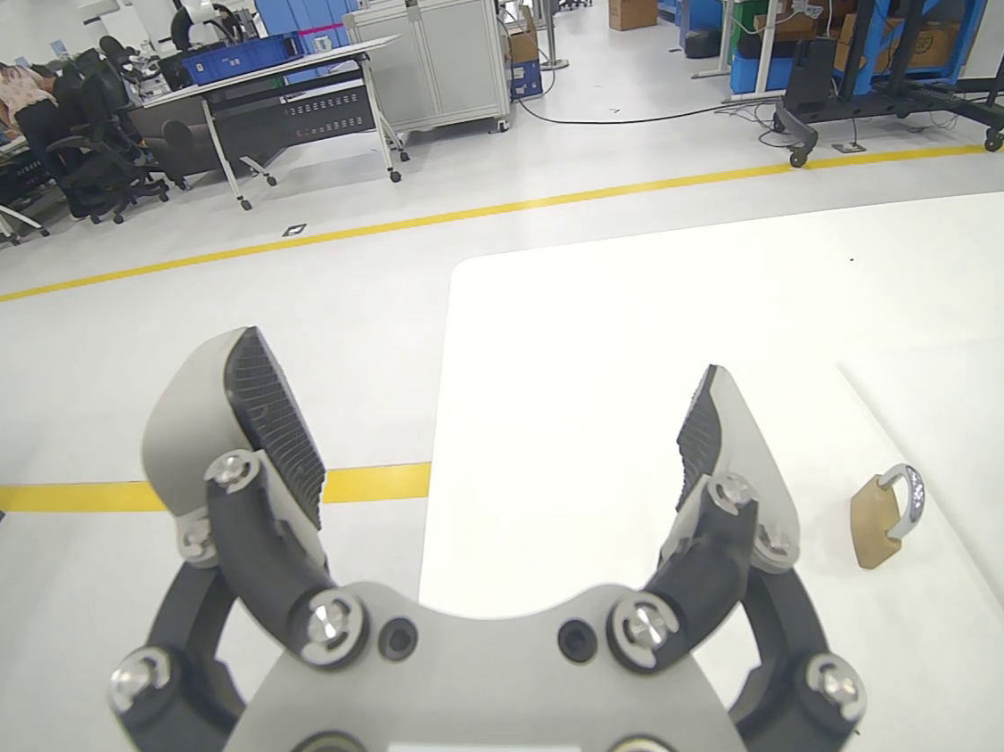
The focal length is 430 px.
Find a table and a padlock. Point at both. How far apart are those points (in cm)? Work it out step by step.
Table: at (608, 322), depth ~ 41.2 cm
Padlock: at (886, 521), depth ~ 22.3 cm
Offset across the image ~ 16.1 cm
Depth offset = 41.2 - 22.3 = 18.9 cm
Total distance = sqrt(offset across the image**2 + depth offset**2) = sqrt(16.1**2 + 18.9**2) = 24.8 cm
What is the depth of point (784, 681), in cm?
6.4
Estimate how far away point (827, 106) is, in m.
2.032
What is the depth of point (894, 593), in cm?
22.2
